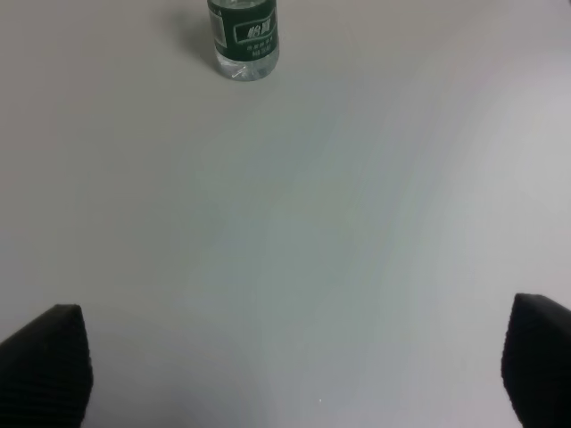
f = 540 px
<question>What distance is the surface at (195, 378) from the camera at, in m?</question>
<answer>0.331 m</answer>
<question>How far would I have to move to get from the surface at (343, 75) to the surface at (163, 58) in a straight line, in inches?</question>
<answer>6.8 in</answer>
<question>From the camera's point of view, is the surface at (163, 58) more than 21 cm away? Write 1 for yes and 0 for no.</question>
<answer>1</answer>
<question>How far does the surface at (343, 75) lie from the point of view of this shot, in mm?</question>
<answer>495 mm</answer>
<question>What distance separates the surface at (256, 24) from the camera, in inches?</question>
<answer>17.8 in</answer>
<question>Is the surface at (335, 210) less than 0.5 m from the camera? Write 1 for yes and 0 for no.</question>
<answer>1</answer>
